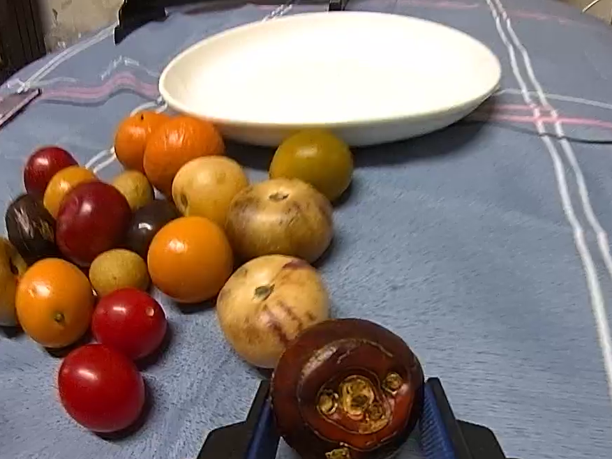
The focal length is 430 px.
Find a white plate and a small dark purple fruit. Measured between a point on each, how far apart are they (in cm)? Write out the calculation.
White plate: pixel (368, 77), depth ~ 31.6 cm
Small dark purple fruit: pixel (349, 382), depth ~ 10.5 cm
Offset in the image plane ~ 19.0 cm
Depth offset = 31.6 - 10.5 = 21.1 cm
Straight-line distance = sqrt(offset in the image plane**2 + depth offset**2) = sqrt(19.0**2 + 21.1**2) = 28.4 cm
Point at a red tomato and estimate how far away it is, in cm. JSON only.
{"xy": [100, 388], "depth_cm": 11.9}
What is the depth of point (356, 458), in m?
0.103
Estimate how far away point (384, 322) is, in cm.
16.3
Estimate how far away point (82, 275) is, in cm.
15.4
